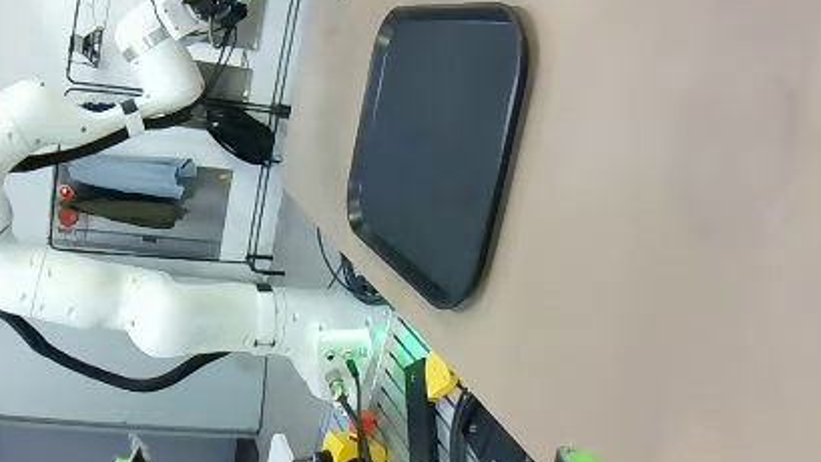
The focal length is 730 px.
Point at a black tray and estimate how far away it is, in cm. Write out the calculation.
Pixel: (448, 63)
Edge pixels: (409, 281), (460, 7)
Span in the image = sqrt((460 - 409)^2 + (281 - 7)^2) = 279 px
Physical span: about 26.3 cm
Depth = focal length * physical span / span in the image = 730 * 26.3 / 279 = 68.8 cm
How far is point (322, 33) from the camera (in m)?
1.110
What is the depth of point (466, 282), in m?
0.586
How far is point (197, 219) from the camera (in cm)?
453.0
